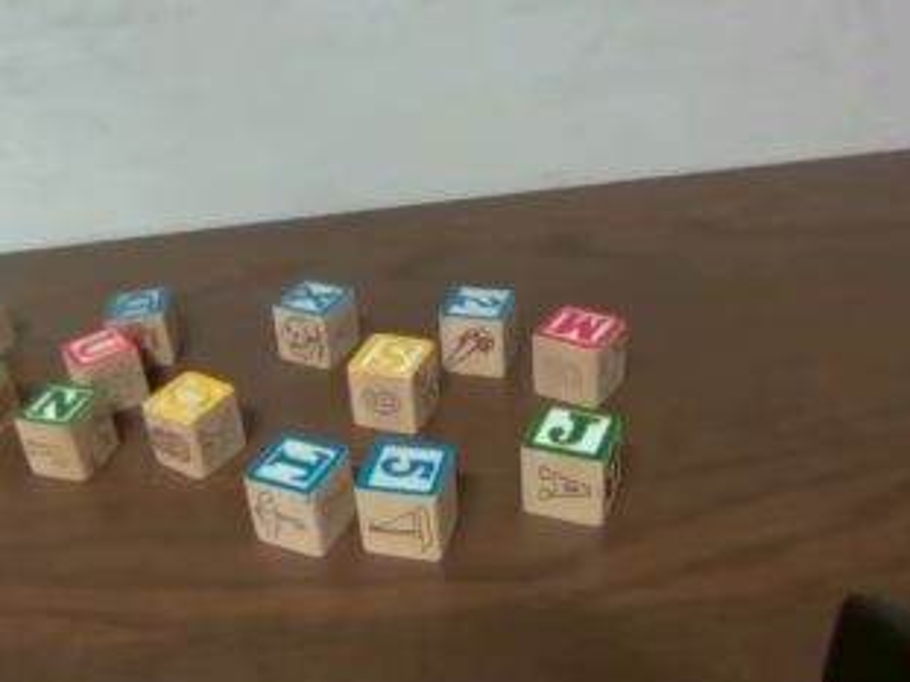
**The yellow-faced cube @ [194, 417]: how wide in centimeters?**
3.9 cm

